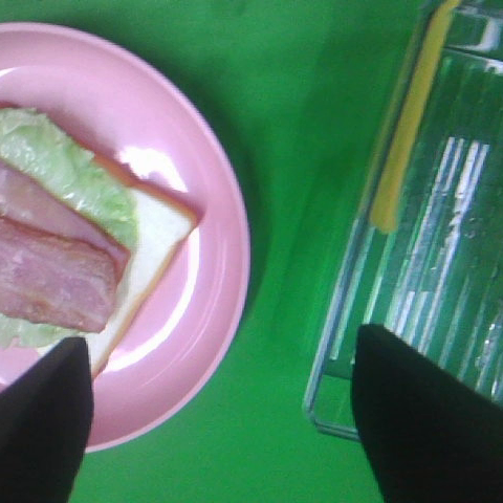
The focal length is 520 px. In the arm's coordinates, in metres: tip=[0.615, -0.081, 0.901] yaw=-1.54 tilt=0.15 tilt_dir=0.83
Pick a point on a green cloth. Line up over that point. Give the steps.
Green cloth: at (289, 79)
Going straight down, the gripper lands at: (236, 229)
Gap right in the image ≈ 0.023 m
Gap up in the image ≈ 0.068 m
Image right, in the arm's axes = (cos(yaw), sin(yaw)) = (cos(-1.54), sin(-1.54)) = (0.031, -1.000)
Image up, in the arm's axes = (-sin(yaw), cos(yaw)) = (1.000, 0.031)
Move = gap right × image right + gap up × image up = 0.023 × (0.031, -1.000) + 0.068 × (1.000, 0.031) = (0.069, -0.021) m
Target = tip + move = (0.615, -0.081) + (0.069, -0.021) = (0.684, -0.102) m
Length of the move = √(0.069² + (-0.021)²) = 0.072 m
Already lined up (within 0.02 m)? 0.072 ≥ 0.02, so no
